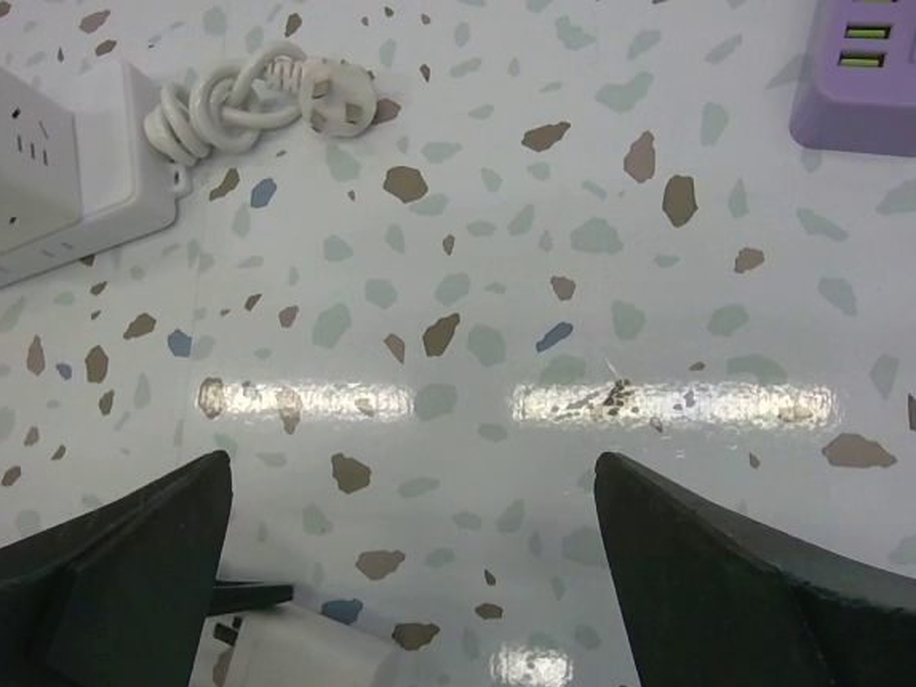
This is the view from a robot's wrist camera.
the white adapter at (310, 679) from gripper fingertips: 12 centimeters.
